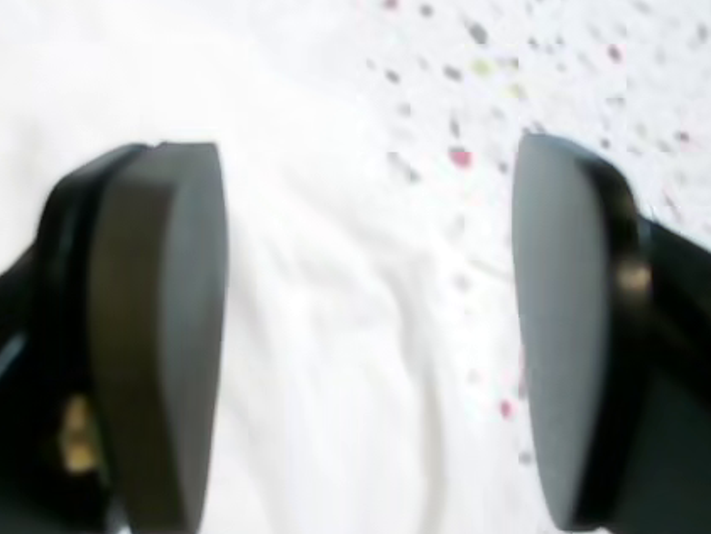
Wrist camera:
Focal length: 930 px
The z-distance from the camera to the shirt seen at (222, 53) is 36.8 cm.
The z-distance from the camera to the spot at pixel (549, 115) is 47.4 cm.
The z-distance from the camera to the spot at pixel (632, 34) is 54.5 cm.
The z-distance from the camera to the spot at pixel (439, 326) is 38.2 cm.
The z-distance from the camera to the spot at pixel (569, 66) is 49.9 cm.
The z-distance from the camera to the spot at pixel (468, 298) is 39.8 cm.
